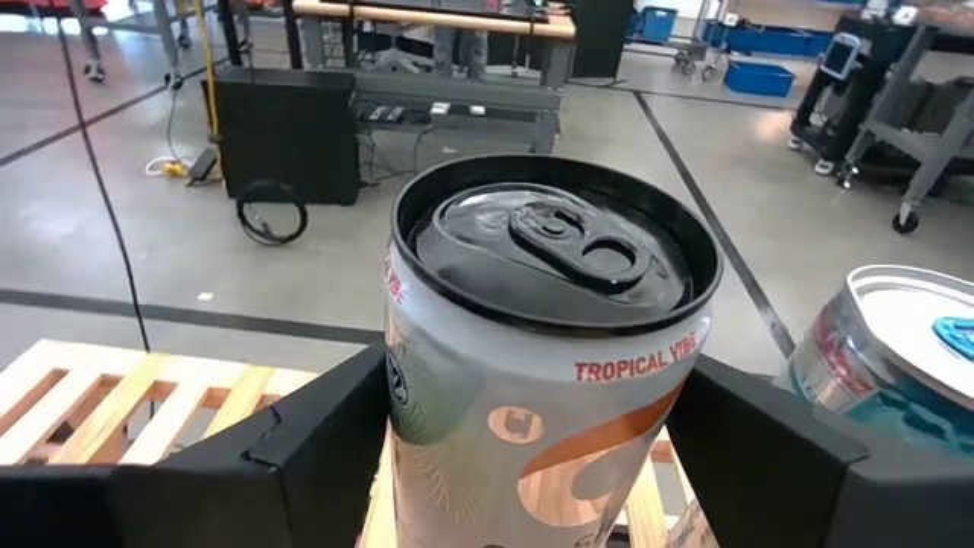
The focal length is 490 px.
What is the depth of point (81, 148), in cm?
272.1
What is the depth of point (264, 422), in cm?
6.8
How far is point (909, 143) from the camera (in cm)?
267.3
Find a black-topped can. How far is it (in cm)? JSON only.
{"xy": [550, 379], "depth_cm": 7.2}
